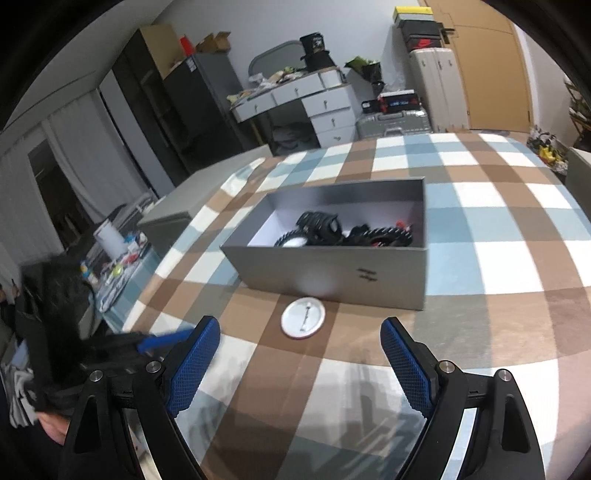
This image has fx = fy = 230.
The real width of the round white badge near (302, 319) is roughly 4.1 cm.
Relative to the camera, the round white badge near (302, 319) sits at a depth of 19.2 cm.
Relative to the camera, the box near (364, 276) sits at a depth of 15.6 cm.
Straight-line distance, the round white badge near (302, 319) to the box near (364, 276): 6.9 cm.
